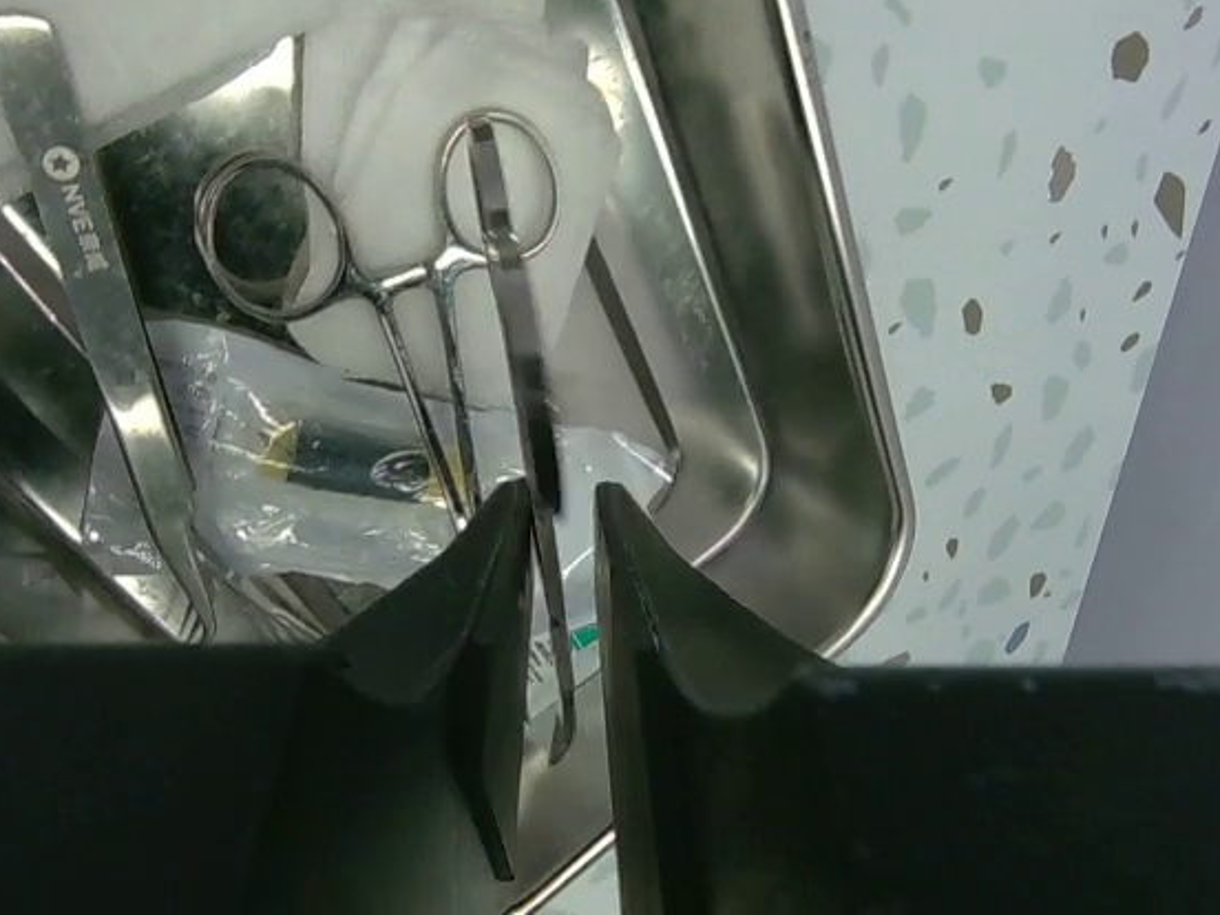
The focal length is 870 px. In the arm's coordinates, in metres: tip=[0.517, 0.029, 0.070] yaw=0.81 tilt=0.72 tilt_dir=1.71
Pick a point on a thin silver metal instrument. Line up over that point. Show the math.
Thin silver metal instrument: at (25, 54)
Going straight down, the gripper lands at: (482, 437)
Offset right in the image ≈ -0.068 m
Offset up in the image ≈ 0.072 m
Image right, in the arm's axes = (cos(yaw), sin(yaw)) = (cos(0.81), sin(0.81)) = (0.689, 0.724)
Image up, in the arm's axes = (-sin(yaw), cos(yaw)) = (-0.724, 0.689)
Move = offset right × image right + offset up × image up = -0.068 × (0.689, 0.724) + 0.072 × (-0.724, 0.689) = (-0.099, 0.000) m
Goal = tip + move = (0.517, 0.029) + (-0.099, 0.000) = (0.418, 0.029) m
Length of the move = √((-0.099)² + 0.000²) = 0.099 m
Already lined up (within 0.02 m)? 0.099 ≥ 0.02, so no
